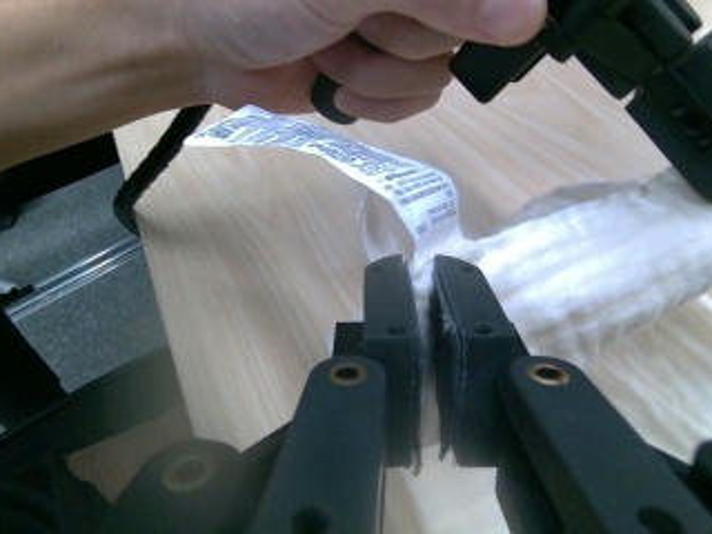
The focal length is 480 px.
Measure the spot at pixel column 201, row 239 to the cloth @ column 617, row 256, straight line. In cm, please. About 21.3 cm.
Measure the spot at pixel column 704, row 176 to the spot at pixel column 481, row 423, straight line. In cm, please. About 9.7 cm.
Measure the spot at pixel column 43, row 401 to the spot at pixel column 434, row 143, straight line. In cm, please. About 41.8 cm.
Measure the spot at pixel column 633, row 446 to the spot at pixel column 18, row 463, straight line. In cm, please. About 46.2 cm.
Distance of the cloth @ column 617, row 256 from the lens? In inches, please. It's 4.9 in away.
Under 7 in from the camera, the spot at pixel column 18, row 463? nope
